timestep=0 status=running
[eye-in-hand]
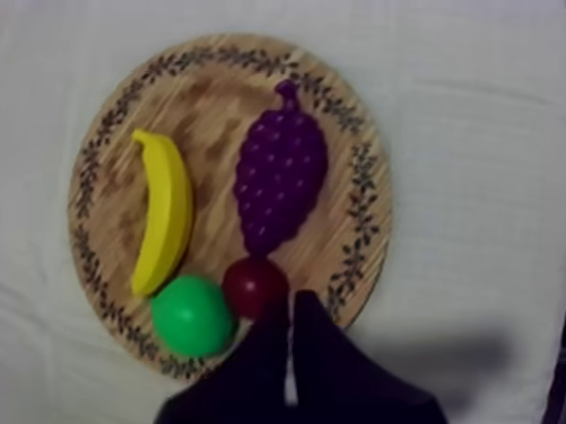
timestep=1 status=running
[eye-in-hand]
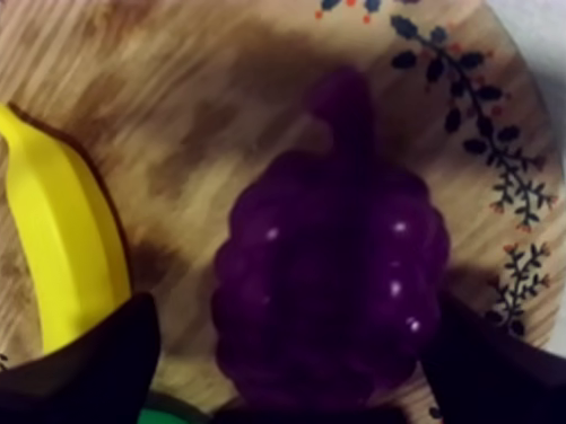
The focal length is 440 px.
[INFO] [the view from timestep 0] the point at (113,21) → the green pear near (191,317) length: 35.1 cm.
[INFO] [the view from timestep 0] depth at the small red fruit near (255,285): 33.2 cm.
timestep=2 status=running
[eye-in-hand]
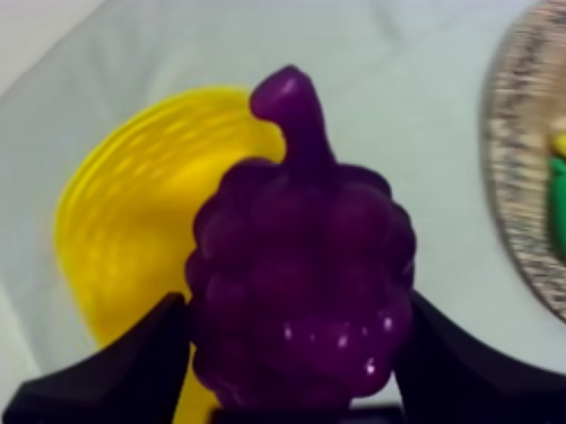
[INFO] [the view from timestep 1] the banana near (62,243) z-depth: 14.3 cm.
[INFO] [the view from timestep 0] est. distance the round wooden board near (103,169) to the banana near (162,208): 10.7 cm.
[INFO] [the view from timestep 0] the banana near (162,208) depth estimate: 37.0 cm.
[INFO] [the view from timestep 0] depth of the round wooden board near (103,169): 42.6 cm.
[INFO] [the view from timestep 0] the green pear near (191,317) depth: 33.1 cm.
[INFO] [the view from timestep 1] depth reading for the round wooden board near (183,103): 15.1 cm.
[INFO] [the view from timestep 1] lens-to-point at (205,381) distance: 19.8 cm.
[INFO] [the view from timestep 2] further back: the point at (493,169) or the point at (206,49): The point at (206,49).
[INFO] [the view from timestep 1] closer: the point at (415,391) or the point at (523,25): The point at (523,25).
